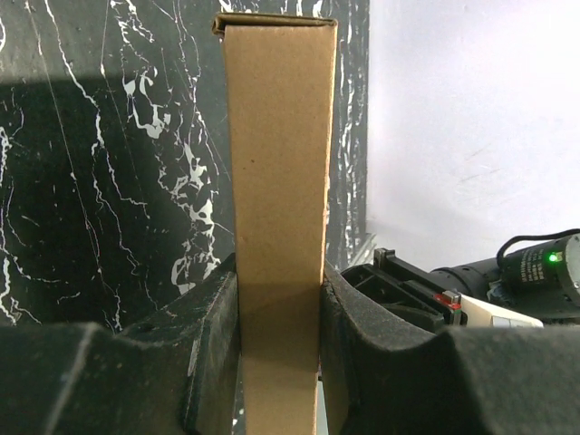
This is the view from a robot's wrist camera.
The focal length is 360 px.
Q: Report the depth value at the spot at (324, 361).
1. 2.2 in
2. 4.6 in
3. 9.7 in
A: 2
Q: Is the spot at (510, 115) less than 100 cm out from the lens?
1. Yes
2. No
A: 1
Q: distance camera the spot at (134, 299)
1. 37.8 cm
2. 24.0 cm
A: 2
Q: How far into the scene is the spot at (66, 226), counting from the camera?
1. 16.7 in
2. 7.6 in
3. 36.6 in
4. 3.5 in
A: 2
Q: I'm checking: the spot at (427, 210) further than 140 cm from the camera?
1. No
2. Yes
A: 1
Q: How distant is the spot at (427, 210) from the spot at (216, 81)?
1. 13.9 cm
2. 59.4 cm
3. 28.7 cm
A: 2
